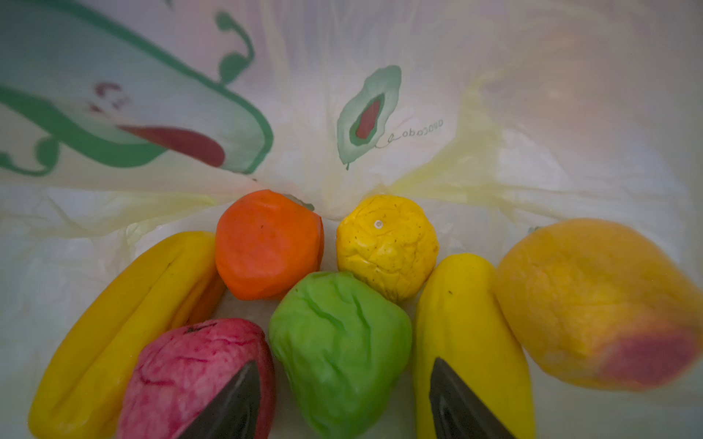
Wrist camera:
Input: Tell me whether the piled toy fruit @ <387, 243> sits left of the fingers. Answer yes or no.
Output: no
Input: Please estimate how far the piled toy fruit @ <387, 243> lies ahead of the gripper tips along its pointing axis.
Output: The fingertips would draw even with the piled toy fruit @ <387, 243> after a forward move of 7.0 centimetres.
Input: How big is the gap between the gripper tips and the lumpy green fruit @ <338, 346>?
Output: The distance from the fingertips to the lumpy green fruit @ <338, 346> is 1.8 centimetres.
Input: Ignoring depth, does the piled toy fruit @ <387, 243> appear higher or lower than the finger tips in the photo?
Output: The piled toy fruit @ <387, 243> is higher in the photo.
